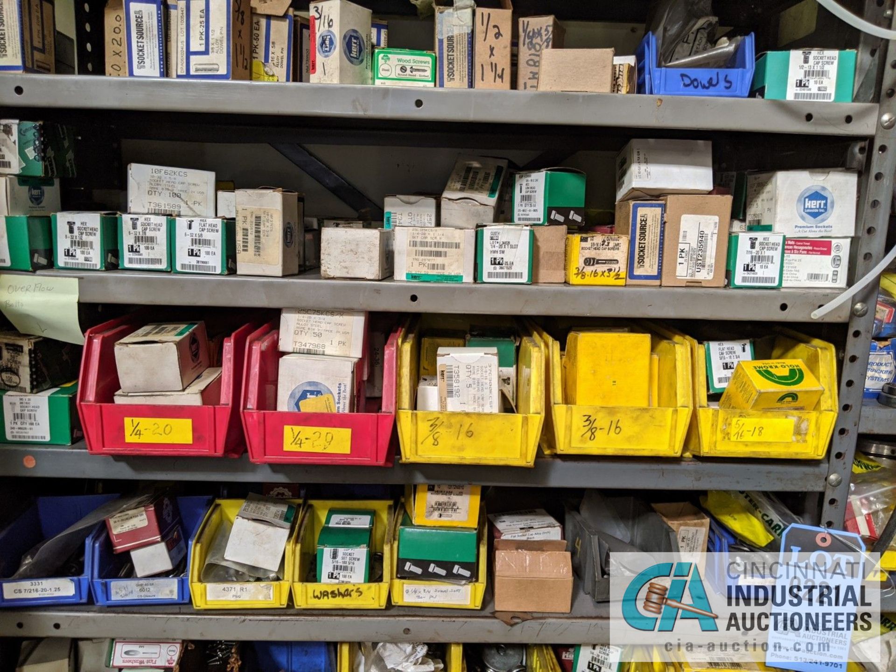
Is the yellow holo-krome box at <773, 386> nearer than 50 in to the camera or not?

Yes

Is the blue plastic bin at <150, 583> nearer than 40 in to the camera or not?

Yes

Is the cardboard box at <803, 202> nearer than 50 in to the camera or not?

Yes

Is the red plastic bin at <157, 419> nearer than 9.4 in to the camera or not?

No

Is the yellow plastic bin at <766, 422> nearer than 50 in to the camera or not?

Yes

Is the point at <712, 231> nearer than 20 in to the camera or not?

No

